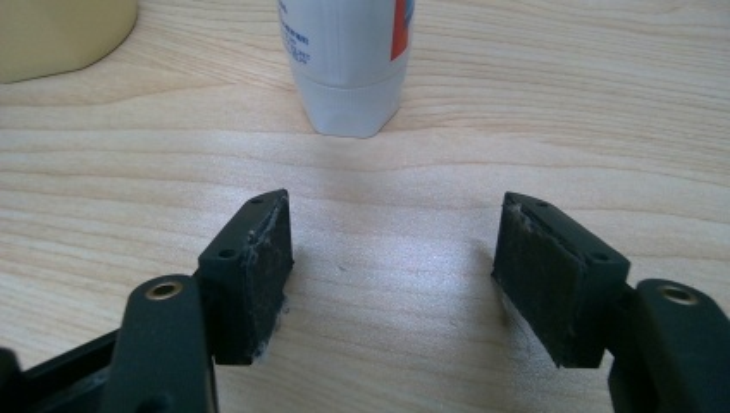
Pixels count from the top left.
From the viewpoint of this photo, the mug at (61,35) is 13 centimeters away.
The camera depth at the tube at (348,61) is 10 centimeters.
Measured from the camera, the farther of the surface at (636,135) and the surface at (307,62) is the surface at (636,135).
Measured from the camera, the surface at (407,109) is 14 centimeters away.
Looking at the surface at (222,203) and the surface at (369,33), the one further back is the surface at (222,203).
The distance of the tube at (348,61) from the mug at (61,35) is about 11 centimeters.
The camera sees the surface at (543,155) at a depth of 13 centimeters.
The vector from the surface at (369,33) to the surface at (222,203) has a length of 7 centimeters.
